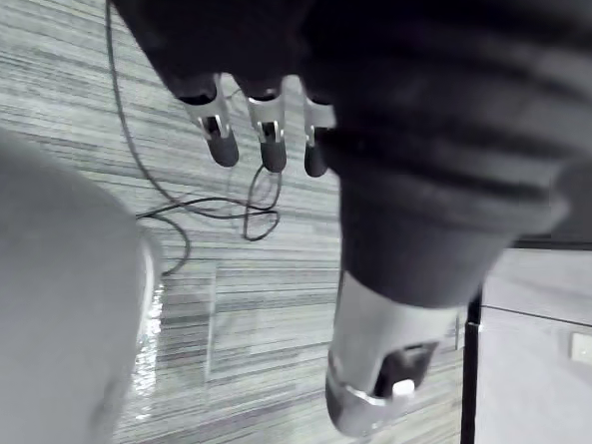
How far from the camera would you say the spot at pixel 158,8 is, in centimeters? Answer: Measured from the camera, the spot at pixel 158,8 is 7.4 centimeters away.
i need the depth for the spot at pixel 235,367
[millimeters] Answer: From where the picture was taken, the spot at pixel 235,367 is about 624 millimeters away.
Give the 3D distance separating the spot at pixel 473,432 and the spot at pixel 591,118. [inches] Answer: From the spot at pixel 473,432 to the spot at pixel 591,118 it is 56.7 inches.
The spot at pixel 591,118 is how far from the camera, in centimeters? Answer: Seen from the camera, the spot at pixel 591,118 lies at a depth of 5.1 centimeters.
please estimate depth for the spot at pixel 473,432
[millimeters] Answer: The spot at pixel 473,432 sits 1079 millimeters from the camera.
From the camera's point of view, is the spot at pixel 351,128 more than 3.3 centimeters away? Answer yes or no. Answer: Yes
